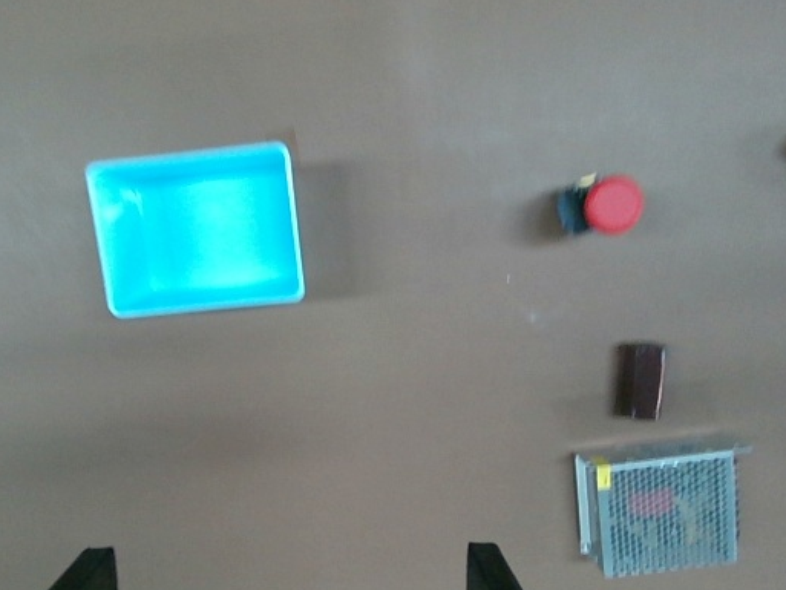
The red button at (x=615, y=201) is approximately 0.04 meters in width.
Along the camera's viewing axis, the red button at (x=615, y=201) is 0.40 meters out.
